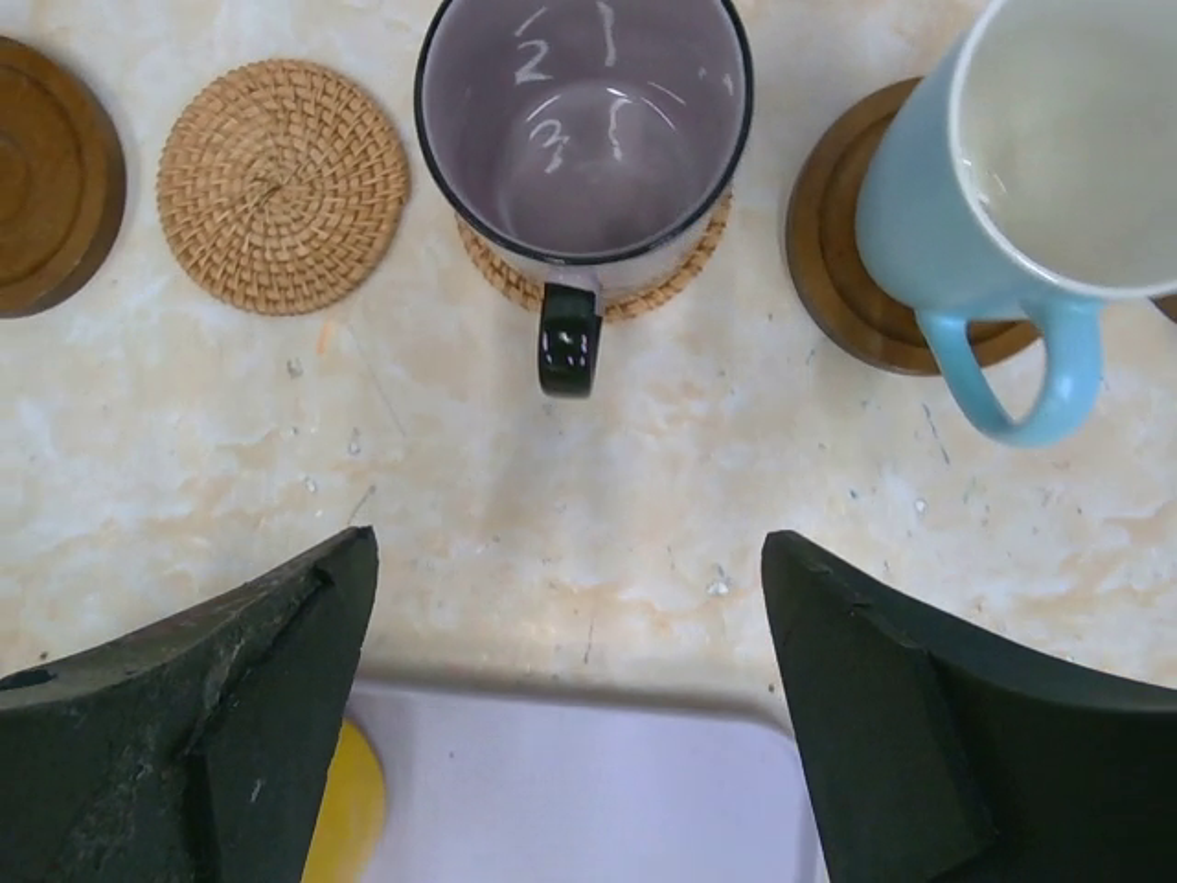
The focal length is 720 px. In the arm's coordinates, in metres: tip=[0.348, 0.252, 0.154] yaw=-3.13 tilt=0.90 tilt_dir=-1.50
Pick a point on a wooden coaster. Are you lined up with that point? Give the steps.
Wooden coaster: at (63, 173)
Going straight down, the gripper lands at: (600, 508)
Error right in the picture ≈ -0.210 m
Error up in the picture ≈ 0.128 m
Picture right, in the arm's axes = (cos(yaw), sin(yaw)) = (cos(-3.13), sin(-3.13)) = (-1.000, -0.012)
Picture up, in the arm's axes = (-sin(yaw), cos(yaw)) = (0.012, -1.000)
Move = error right × picture right + error up × picture up = -0.210 × (-1.000, -0.012) + 0.128 × (0.012, -1.000) = (0.212, -0.125) m
New position = tip + move = (0.348, 0.252) + (0.212, -0.125) = (0.560, 0.127) m
Length of the move = √(0.212² + (-0.125)²) = 0.246 m
Lined up (within 0.02 m)? 0.246 ≥ 0.02, so no
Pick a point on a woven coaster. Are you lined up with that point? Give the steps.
Woven coaster: at (284, 170)
Going straight down, the gripper lands at: (600, 508)
Error right in the picture ≈ -0.122 m
Error up in the picture ≈ 0.130 m
Picture right, in the arm's axes = (cos(yaw), sin(yaw)) = (cos(-3.13), sin(-3.13)) = (-1.000, -0.012)
Picture up, in the arm's axes = (-sin(yaw), cos(yaw)) = (0.012, -1.000)
Move = error right × picture right + error up × picture up = -0.122 × (-1.000, -0.012) + 0.130 × (0.012, -1.000) = (0.124, -0.129) m
New position = tip + move = (0.348, 0.252) + (0.124, -0.129) = (0.472, 0.123) m
Length of the move = √(0.124² + (-0.129)²) = 0.179 m
Lined up (within 0.02 m)? 0.179 ≥ 0.02, so no
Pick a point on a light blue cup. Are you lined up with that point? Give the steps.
Light blue cup: at (1019, 197)
Going straight down, the gripper lands at: (600, 508)
Error right in the picture ≈ 0.146 m
Error up in the picture ≈ 0.110 m
Picture right, in the arm's axes = (cos(yaw), sin(yaw)) = (cos(-3.13), sin(-3.13)) = (-1.000, -0.012)
Picture up, in the arm's axes = (-sin(yaw), cos(yaw)) = (0.012, -1.000)
Move = error right × picture right + error up × picture up = 0.146 × (-1.000, -0.012) + 0.110 × (0.012, -1.000) = (-0.145, -0.112) m
New position = tip + move = (0.348, 0.252) + (-0.145, -0.112) = (0.203, 0.140) m
Length of the move = √((-0.145)² + (-0.112)²) = 0.183 m
Lined up (within 0.02 m)? 0.183 ≥ 0.02, so no
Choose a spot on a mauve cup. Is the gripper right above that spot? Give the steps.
Mauve cup: at (582, 124)
Going straight down, the gripper lands at: (600, 508)
Error right in the picture ≈ -0.006 m
Error up in the picture ≈ 0.145 m
Picture right, in the arm's axes = (cos(yaw), sin(yaw)) = (cos(-3.13), sin(-3.13)) = (-1.000, -0.012)
Picture up, in the arm's axes = (-sin(yaw), cos(yaw)) = (0.012, -1.000)
Move = error right × picture right + error up × picture up = -0.006 × (-1.000, -0.012) + 0.145 × (0.012, -1.000) = (0.008, -0.145) m
New position = tip + move = (0.348, 0.252) + (0.008, -0.145) = (0.356, 0.107) m
Length of the move = √(0.008² + (-0.145)²) = 0.145 m
Lined up (within 0.02 m)? 0.145 ≥ 0.02, so no
